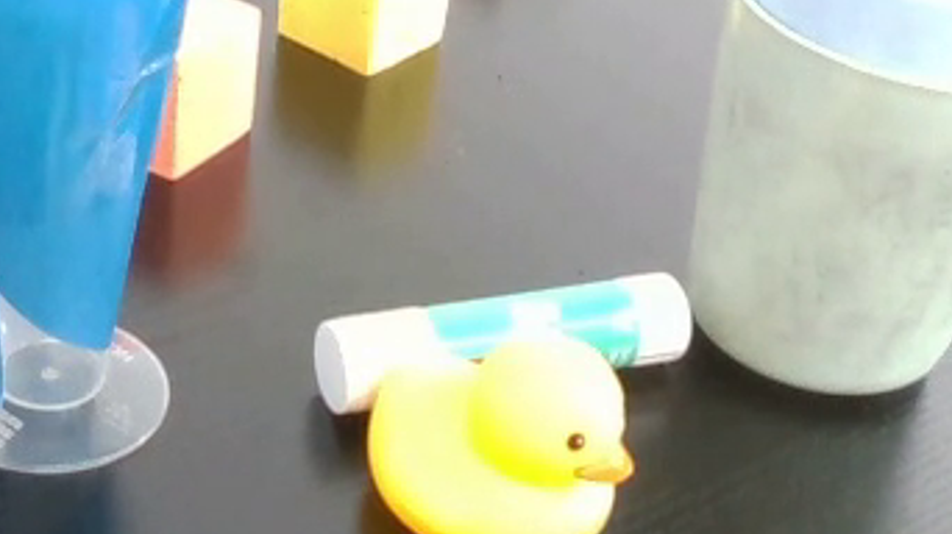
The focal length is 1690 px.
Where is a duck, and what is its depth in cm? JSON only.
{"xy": [502, 460], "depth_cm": 30.8}
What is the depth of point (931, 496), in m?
0.351
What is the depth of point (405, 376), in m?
0.335
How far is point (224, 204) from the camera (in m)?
0.423
